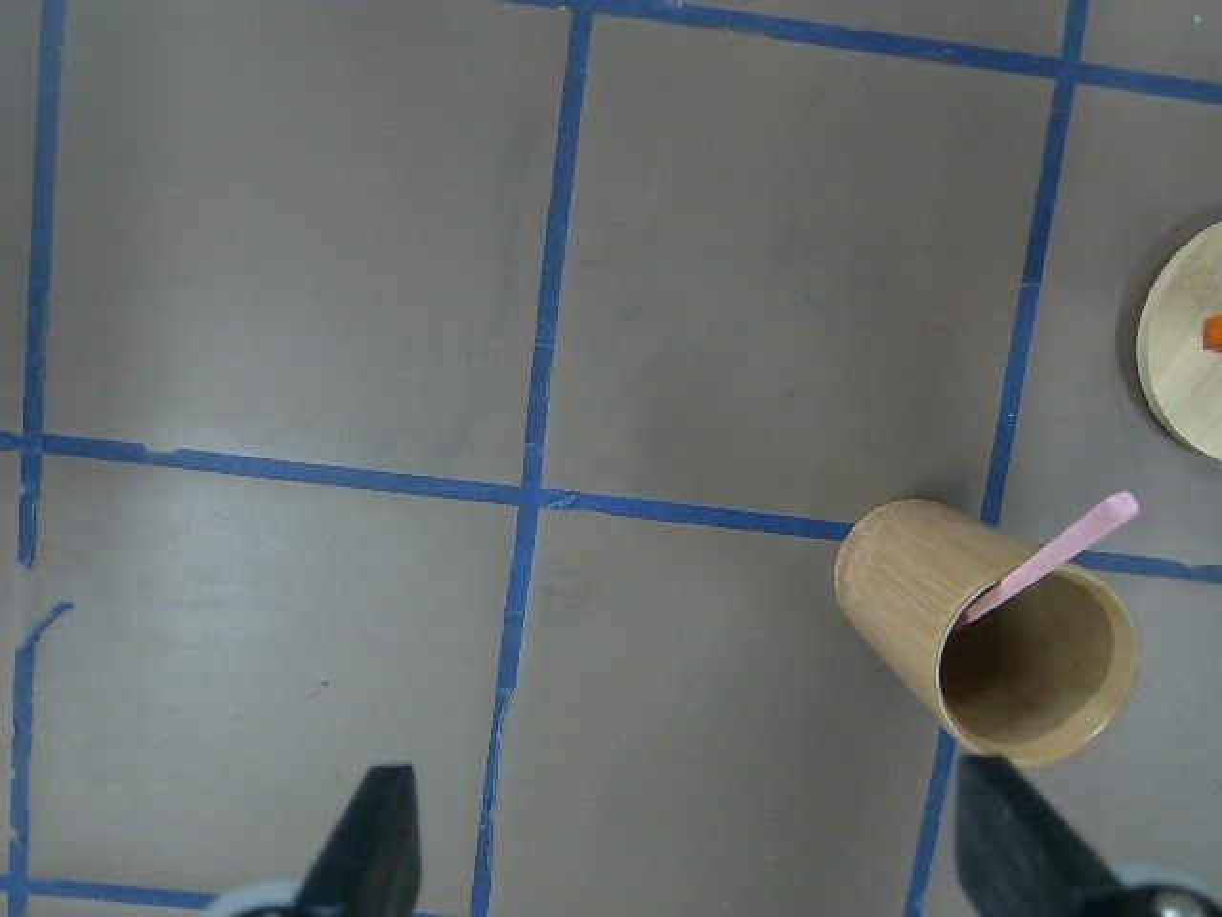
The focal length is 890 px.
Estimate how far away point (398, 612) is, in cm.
45.5
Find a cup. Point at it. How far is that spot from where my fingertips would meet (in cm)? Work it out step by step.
Where the fingertips would meet: pixel (680, 778), depth ≈ 16.0 cm
Cup: pixel (1024, 682), depth ≈ 39.3 cm
Forward = object depth - fingertip depth = 39.3 - 16.0 = 23.3 cm
Right of the fingertips ≈ 17.0 cm
Down from the fingertips ≈ 4.2 cm
Distance = √(forward² + right² + down²) = √(23.3² + 17.0² + 4.2²) = 29.1 cm
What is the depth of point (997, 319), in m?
0.45
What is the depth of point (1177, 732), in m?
0.48
